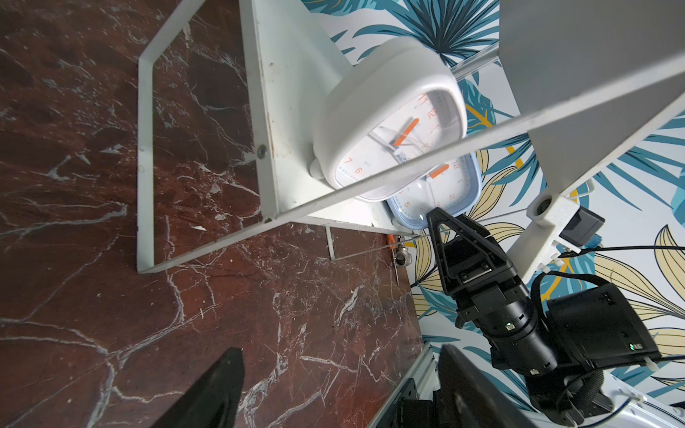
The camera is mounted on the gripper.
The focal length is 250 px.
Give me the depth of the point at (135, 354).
The point at (135, 354) sits about 7.5 inches away.
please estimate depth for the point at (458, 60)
I'd estimate 30.1 inches.
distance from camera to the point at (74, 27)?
I'd say 8.4 inches.
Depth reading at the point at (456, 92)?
The depth is 5.2 inches.
